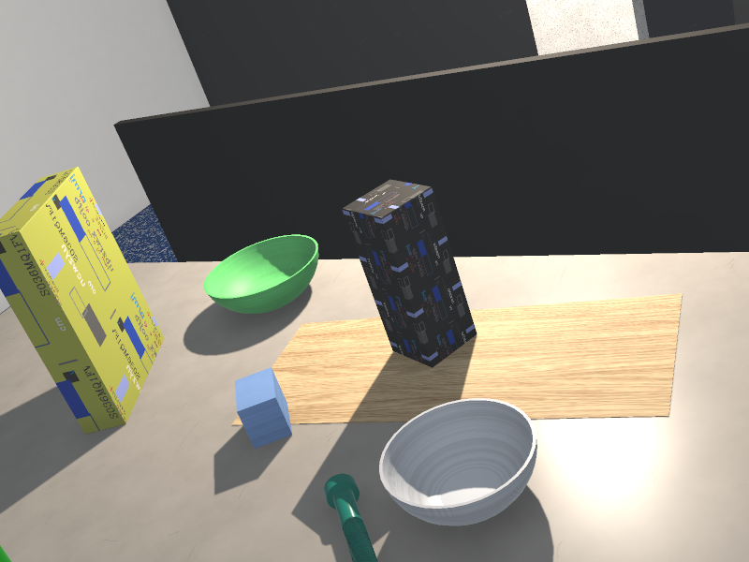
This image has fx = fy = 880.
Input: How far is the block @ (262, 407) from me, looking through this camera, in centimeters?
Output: The depth of the block @ (262, 407) is 92.6 centimetres.
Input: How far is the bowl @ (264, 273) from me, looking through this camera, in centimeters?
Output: The depth of the bowl @ (264, 273) is 129.9 centimetres.
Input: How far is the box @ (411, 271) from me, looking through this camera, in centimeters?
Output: The depth of the box @ (411, 271) is 92.6 centimetres.
